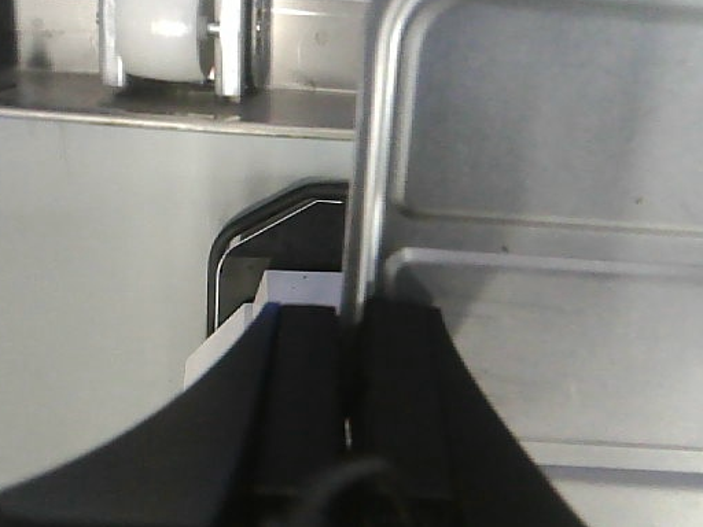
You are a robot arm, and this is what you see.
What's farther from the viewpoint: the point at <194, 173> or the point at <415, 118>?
the point at <194, 173>
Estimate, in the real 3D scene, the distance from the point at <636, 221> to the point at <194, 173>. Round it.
35 inches
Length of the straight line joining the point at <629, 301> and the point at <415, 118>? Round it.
2 inches
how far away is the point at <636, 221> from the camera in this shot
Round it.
4 inches
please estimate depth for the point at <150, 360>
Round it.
40 inches
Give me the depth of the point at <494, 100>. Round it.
4 inches
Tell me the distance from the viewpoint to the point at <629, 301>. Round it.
5 inches
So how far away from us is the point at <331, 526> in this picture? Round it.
3 inches
